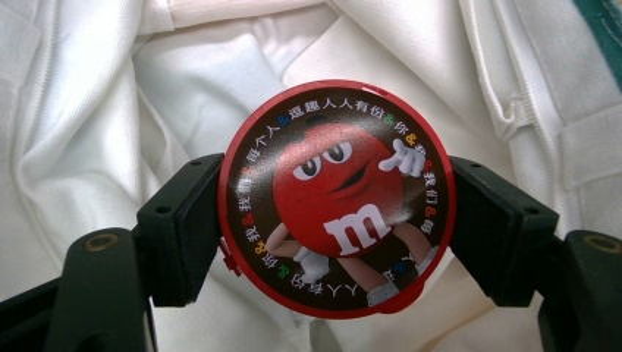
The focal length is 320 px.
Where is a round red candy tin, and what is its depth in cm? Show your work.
Location: (338, 188)
Endpoints: (219, 199), (455, 199)
Apparent span = 455 - 219 = 236 px
True span ≈ 6.1 cm
Distance = focal length × true span / apparent span = 320 × 6.1 / 236 = 8.3 cm
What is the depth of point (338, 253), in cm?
7.8
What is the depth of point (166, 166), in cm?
16.7
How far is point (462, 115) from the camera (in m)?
0.174
